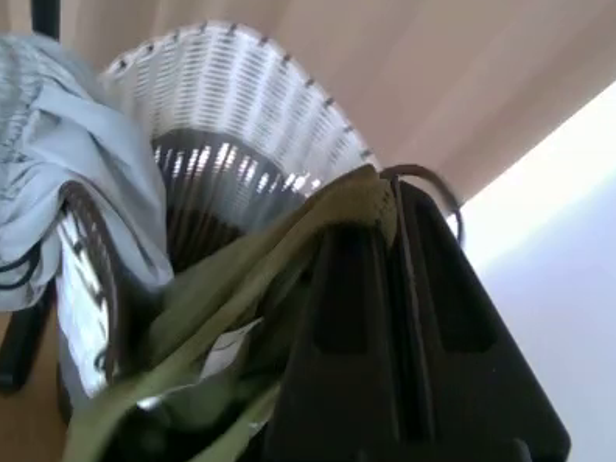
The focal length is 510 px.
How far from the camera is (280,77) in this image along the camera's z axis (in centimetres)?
58.1

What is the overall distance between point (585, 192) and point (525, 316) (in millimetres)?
224

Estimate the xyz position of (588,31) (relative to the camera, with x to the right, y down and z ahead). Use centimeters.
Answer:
(38.6, -27.4, 66.1)

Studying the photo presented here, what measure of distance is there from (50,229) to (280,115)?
0.32 m

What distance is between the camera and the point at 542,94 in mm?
760

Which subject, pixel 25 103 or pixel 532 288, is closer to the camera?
pixel 25 103

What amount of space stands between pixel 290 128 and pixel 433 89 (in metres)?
0.30

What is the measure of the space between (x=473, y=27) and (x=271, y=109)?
0.33 metres

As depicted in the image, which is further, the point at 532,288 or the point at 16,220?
the point at 532,288

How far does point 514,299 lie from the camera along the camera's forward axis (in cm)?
83.9

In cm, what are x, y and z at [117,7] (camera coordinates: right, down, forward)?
(-29.4, -34.7, 79.6)

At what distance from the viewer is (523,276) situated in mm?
830

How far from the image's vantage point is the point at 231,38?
21.79 inches

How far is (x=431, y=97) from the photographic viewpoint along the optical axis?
80.3cm

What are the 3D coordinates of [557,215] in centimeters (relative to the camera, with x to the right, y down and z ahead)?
(40.0, -2.5, 78.4)

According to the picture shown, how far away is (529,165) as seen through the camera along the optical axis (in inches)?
33.08

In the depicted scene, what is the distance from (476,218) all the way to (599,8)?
41.8 cm

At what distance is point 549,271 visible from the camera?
0.78 meters

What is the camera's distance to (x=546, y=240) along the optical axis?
2.617 feet

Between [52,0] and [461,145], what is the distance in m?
0.65

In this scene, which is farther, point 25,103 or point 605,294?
point 605,294
